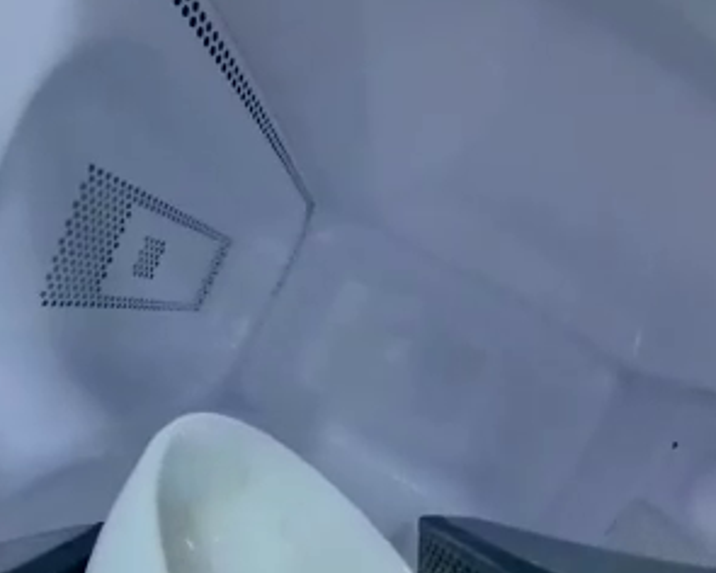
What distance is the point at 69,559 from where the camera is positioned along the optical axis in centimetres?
4.1

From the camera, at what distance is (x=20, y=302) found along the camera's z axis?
0.09m

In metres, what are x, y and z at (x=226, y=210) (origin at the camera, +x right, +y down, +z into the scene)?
(-0.072, -0.045, 0.197)

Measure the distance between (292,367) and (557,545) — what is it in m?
0.24

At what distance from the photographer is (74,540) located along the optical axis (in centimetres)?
4.7

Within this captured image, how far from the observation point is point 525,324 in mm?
278

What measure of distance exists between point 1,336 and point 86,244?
4.7cm

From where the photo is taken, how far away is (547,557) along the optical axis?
5.5 centimetres

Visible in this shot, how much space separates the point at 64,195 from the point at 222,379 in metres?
0.20

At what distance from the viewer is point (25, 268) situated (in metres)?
0.09

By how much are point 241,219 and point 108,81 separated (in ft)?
0.40

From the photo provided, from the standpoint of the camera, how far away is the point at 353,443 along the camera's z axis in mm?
278

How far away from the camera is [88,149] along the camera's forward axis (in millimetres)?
101

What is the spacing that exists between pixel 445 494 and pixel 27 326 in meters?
0.30

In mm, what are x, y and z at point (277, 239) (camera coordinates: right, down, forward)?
(-56, -35, 260)

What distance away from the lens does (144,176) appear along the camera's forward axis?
0.13 m

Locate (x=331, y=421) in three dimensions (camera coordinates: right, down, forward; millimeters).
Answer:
(-19, 107, 280)
